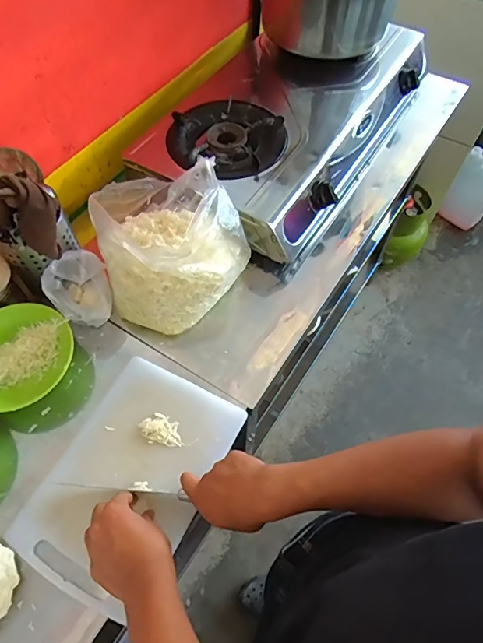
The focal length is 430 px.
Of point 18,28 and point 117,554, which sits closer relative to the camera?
point 117,554

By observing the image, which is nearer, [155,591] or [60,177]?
[155,591]

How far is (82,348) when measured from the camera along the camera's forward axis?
0.77m

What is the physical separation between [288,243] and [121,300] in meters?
0.29

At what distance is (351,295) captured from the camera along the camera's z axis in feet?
5.14

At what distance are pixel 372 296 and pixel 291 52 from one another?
0.99m

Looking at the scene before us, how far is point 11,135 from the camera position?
664 millimetres

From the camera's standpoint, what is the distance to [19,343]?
0.67 meters

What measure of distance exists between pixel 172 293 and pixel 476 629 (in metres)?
0.53

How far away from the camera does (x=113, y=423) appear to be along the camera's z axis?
0.63 m

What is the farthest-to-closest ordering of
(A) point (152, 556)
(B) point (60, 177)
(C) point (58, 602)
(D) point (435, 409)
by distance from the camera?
(D) point (435, 409) > (B) point (60, 177) > (C) point (58, 602) > (A) point (152, 556)

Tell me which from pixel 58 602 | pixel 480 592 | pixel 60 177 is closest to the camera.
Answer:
pixel 480 592

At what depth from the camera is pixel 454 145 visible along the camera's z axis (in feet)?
4.86

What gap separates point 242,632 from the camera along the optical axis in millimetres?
1149

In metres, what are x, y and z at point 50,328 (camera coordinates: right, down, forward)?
(-0.300, 0.012, 0.678)

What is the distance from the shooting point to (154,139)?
0.78 metres

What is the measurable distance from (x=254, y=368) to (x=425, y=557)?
42.8cm

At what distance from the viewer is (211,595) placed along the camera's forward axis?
1.18 m

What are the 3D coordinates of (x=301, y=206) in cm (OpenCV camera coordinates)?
(10.6, -20.3, 76.3)

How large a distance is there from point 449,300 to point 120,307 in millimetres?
1378

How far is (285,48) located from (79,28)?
0.44 m

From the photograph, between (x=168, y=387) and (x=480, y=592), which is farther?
(x=168, y=387)

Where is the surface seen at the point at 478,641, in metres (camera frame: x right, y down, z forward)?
(0.114, 0.155, 0.209)
